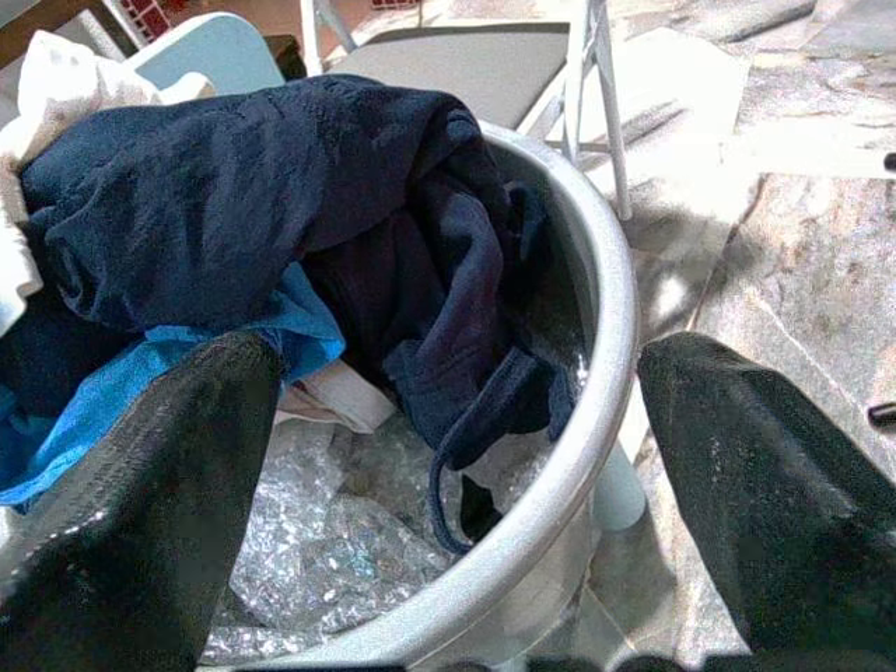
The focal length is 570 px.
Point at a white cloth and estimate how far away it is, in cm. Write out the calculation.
Position in the image: (331, 395)
Opposite edges: (334, 422), (341, 362)
Apparent size = sqrt((341 - 334)^2 + (422 - 362)^2) = 60 px
True size ≈ 2.5 cm
Distance from the camera = focal length * true size / apparent size = 570 * 2.5 / 60 = 23.8 cm
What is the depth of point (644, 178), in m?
1.03
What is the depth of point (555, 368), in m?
0.23
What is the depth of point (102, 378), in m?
0.18
